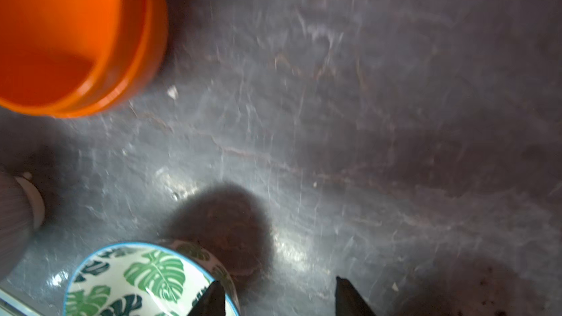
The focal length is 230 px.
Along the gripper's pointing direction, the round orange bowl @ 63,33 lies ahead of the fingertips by 0.107 m.
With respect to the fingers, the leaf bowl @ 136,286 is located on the left.
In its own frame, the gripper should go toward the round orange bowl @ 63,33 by 0.144 m to the left and 0.095 m up.
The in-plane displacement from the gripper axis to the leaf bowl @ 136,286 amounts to 0.109 m to the left and 0.068 m down.
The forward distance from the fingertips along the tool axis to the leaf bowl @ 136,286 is 0.054 m.
